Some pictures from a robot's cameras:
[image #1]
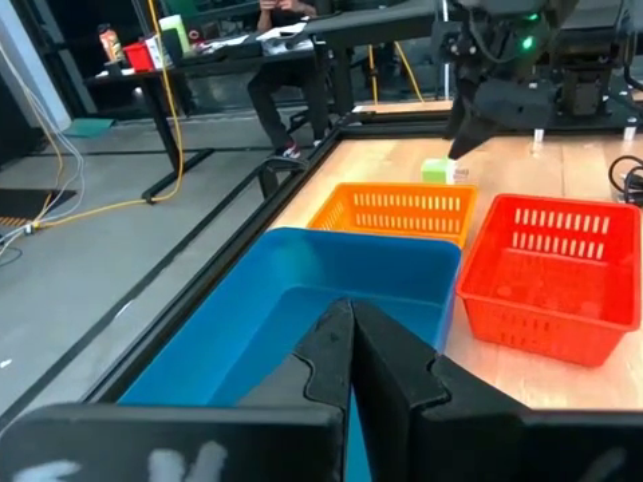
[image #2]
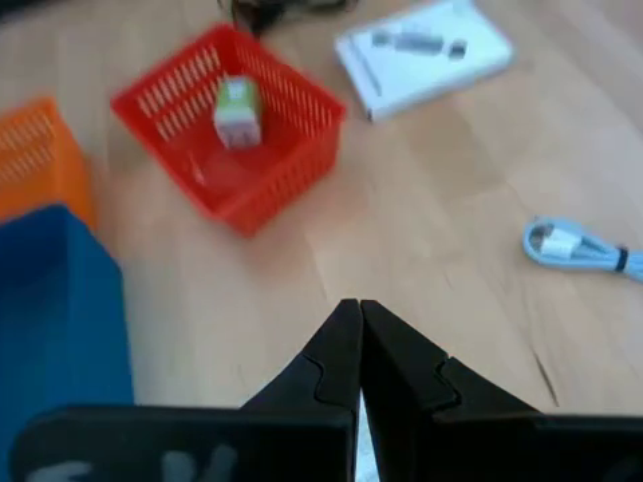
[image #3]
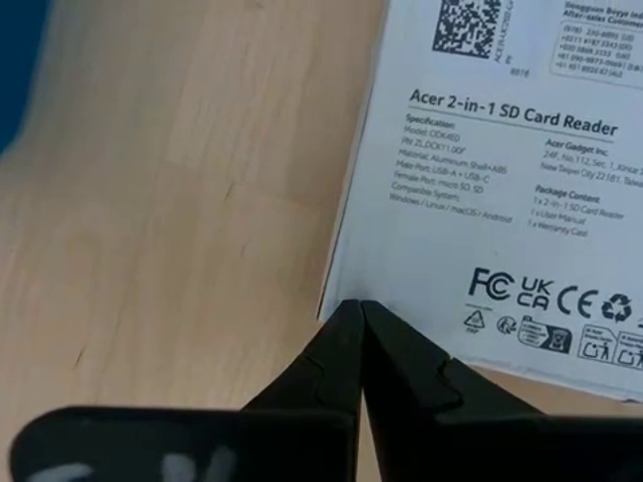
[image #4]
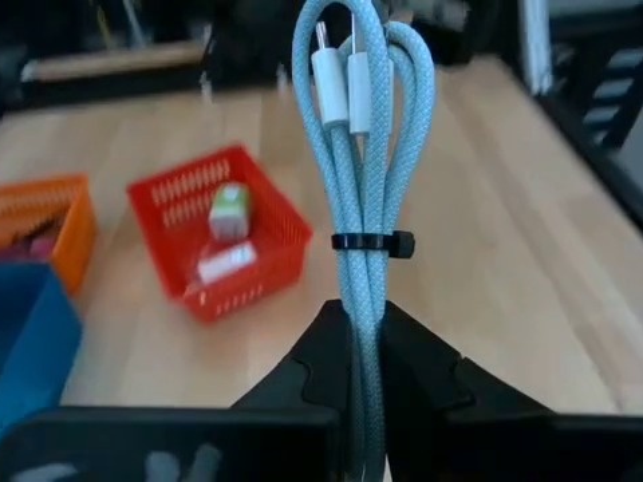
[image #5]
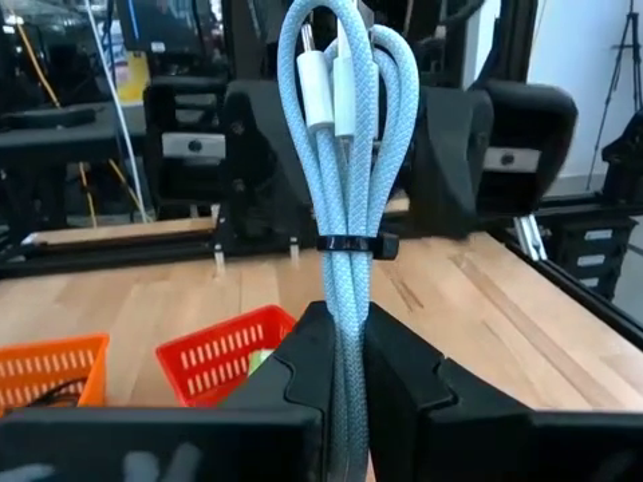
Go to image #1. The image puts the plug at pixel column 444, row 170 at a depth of 55.2 centimetres.
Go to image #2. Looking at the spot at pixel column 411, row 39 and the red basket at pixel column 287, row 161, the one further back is the spot at pixel column 411, row 39.
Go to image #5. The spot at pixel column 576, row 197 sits 73.0 centimetres from the camera.
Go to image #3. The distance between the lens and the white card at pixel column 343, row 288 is 10.2 centimetres.
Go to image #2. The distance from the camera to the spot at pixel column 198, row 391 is 26.3 centimetres.
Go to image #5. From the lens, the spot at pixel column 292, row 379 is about 6.5 centimetres away.
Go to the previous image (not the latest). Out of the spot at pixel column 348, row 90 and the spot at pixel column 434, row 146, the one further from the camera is the spot at pixel column 434, row 146.
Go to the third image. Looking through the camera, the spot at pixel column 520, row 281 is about 9.9 centimetres away.
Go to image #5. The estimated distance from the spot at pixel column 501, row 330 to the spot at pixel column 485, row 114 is 32.7 centimetres.
